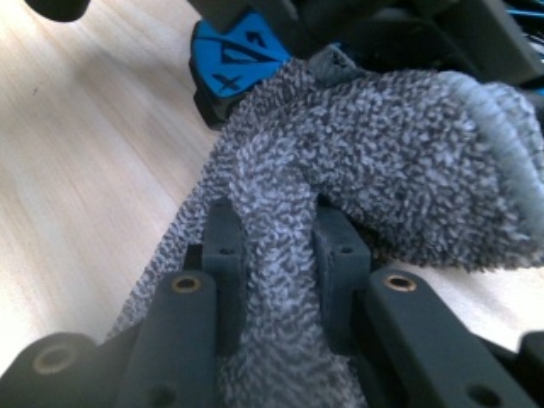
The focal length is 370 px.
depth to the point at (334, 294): 72 mm
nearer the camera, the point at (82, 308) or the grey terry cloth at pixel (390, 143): The grey terry cloth at pixel (390, 143)
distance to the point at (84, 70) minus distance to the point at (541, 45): 28 mm
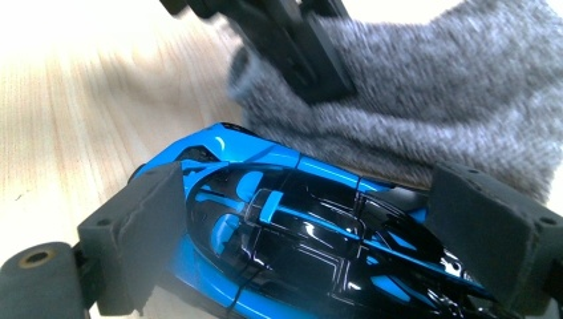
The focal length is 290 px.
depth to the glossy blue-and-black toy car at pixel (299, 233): 84 mm
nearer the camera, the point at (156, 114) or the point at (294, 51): The point at (294, 51)
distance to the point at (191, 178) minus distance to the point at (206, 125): -45 mm
